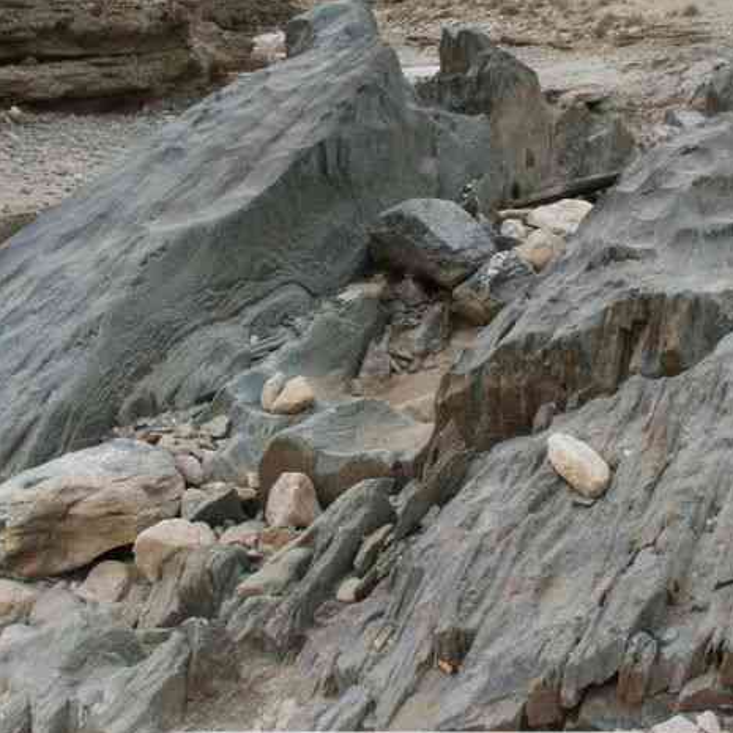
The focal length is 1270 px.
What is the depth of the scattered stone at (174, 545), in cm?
551.2
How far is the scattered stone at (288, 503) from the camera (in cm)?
561.3
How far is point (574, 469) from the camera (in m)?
4.391
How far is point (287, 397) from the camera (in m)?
6.602
